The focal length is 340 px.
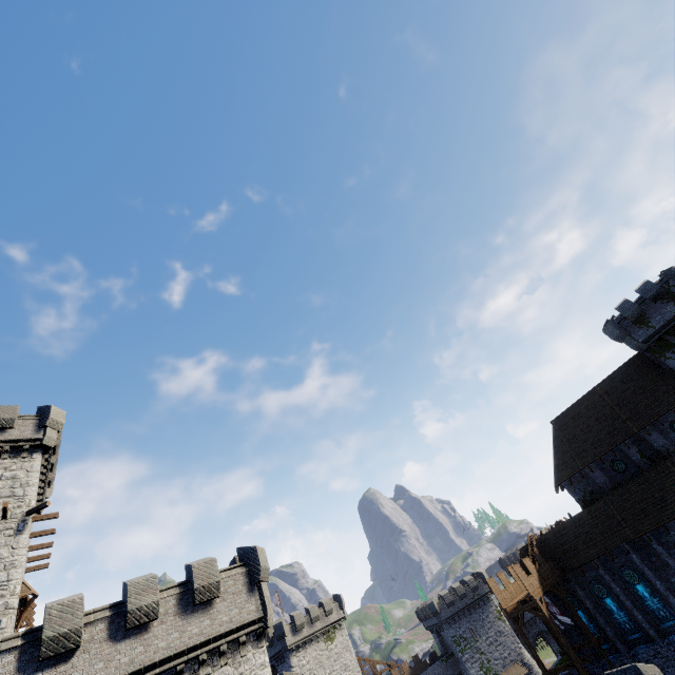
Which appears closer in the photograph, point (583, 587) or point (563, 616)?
point (563, 616)

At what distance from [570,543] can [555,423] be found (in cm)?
1207

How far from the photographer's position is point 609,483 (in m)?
32.0

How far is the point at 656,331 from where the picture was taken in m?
30.3

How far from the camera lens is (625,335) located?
31797 millimetres

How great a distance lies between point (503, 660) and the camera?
5128 centimetres

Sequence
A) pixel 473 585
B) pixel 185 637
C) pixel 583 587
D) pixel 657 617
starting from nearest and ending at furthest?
pixel 185 637 < pixel 657 617 < pixel 583 587 < pixel 473 585

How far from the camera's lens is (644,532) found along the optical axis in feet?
89.5

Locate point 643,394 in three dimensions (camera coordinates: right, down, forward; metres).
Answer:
(28.62, 5.37, 31.53)

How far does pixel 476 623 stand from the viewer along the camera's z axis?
178 feet

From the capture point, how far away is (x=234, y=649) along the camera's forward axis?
56.4 feet

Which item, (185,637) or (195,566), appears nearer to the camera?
(185,637)

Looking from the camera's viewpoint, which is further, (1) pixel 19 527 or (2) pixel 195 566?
(1) pixel 19 527

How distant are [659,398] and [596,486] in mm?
10132

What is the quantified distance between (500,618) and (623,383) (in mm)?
46159

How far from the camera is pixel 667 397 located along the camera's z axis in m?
29.8

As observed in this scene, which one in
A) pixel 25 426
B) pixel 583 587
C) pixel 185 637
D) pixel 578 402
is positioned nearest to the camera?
pixel 185 637

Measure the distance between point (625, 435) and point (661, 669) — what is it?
17220mm

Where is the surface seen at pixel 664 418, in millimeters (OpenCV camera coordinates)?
(28791, 7093, 29672)

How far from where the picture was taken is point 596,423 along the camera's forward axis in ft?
112

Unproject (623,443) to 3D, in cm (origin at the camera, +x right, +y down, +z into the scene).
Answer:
(2647, 980, 3120)

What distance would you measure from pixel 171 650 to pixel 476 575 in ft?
202

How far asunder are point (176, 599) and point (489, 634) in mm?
58927
